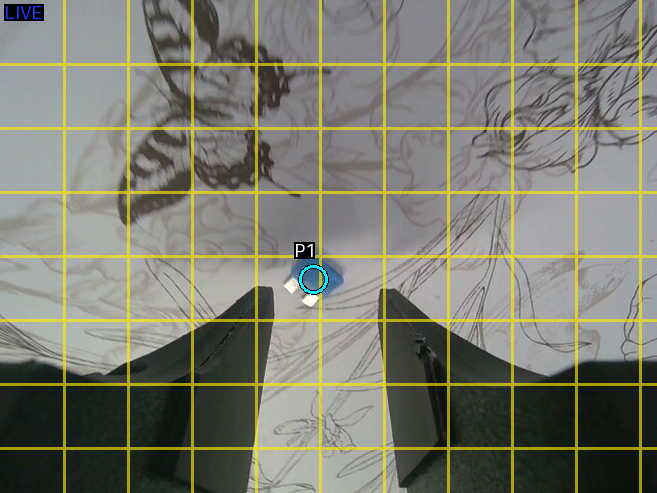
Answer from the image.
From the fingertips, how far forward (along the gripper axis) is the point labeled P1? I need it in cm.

1.4 cm

